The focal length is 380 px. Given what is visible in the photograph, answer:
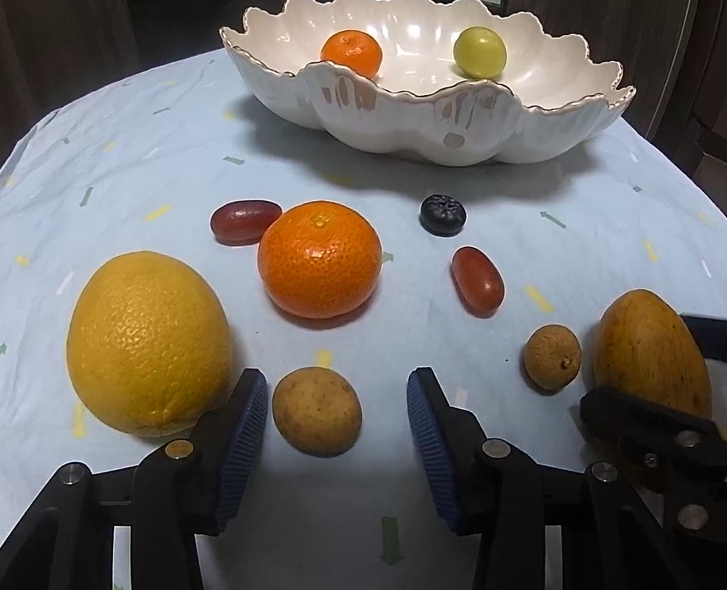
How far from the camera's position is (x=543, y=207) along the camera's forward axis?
191 millimetres

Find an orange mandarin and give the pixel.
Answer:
(319, 266)

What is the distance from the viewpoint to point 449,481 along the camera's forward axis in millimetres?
72

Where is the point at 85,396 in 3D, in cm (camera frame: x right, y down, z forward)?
(-7.6, 2.9, 8.1)

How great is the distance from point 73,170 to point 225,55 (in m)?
0.22

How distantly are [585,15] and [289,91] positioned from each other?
0.52 m

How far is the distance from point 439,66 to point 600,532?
0.35 metres

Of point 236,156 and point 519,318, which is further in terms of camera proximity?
point 236,156

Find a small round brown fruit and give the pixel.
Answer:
(317, 411)

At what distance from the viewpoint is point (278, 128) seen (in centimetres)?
23.1

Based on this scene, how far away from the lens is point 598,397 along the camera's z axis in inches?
4.18

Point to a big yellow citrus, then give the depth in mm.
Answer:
[149, 340], 84 mm

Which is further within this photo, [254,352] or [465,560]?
[254,352]

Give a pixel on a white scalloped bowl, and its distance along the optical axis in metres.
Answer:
(465,132), 0.150 metres

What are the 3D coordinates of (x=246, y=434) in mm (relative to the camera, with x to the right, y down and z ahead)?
(-30, 37, 90)

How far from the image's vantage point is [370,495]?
0.339 feet

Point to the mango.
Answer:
(649,349)

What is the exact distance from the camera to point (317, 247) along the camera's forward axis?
4.92 inches

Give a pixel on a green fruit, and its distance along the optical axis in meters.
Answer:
(479,51), 0.256 meters

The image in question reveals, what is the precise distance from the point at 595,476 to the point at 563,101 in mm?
276

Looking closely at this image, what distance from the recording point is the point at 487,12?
0.926ft

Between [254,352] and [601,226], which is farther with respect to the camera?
[601,226]

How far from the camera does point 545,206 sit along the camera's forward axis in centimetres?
19.1
